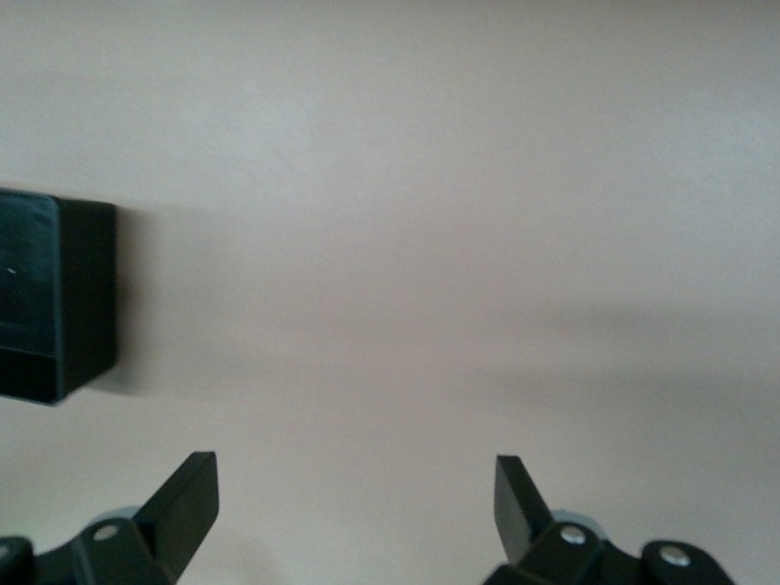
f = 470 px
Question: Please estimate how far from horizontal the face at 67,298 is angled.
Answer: 88 deg

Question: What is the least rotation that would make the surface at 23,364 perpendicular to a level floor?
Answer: 19 deg

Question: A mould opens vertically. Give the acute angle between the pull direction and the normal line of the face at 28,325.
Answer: 1 deg

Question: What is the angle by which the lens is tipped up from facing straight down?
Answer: 13 deg

